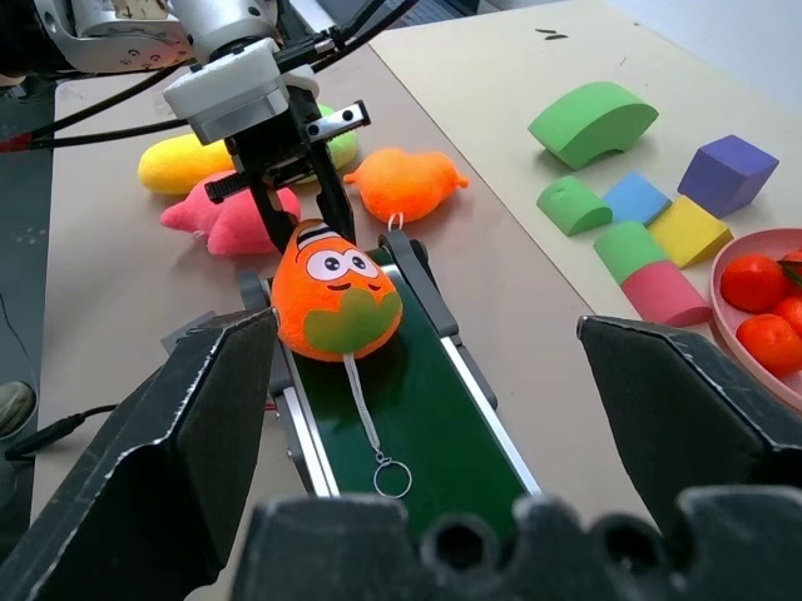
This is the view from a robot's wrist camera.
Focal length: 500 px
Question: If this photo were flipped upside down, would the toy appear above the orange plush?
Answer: no

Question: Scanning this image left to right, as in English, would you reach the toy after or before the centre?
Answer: after

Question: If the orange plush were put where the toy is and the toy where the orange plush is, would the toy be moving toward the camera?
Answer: yes

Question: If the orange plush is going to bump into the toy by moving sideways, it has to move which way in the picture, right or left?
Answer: right

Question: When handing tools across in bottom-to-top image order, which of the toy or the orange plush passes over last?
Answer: the toy

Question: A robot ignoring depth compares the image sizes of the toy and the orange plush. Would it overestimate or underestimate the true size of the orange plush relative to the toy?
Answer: overestimate

